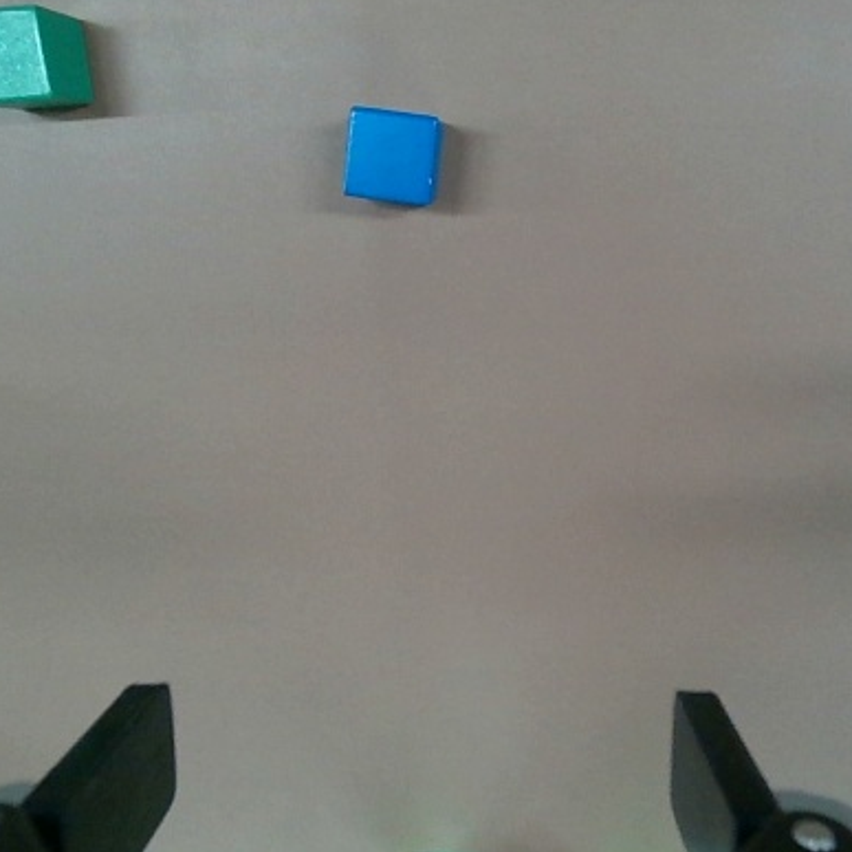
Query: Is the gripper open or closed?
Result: The gripper is open, with its two jaws spread apart.
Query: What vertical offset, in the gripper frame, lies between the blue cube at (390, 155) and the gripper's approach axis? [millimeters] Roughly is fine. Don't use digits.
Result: one hundred sixty-two millimetres up
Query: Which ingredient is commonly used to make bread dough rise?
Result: Yeast
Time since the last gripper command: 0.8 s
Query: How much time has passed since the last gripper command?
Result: 0.8 s have passed since the last gripper command.
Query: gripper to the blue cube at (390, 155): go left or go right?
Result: left
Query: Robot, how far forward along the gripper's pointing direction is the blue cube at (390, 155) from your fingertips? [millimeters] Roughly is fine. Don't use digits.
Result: three hundred forty-four millimetres
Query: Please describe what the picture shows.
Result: The picture shows two coloured blocks resting on a plain greyish-brown surface, with the dark jaws of a gripper visible at the lower corners.
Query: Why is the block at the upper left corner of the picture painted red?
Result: The block at the upper left corner is green, not red.
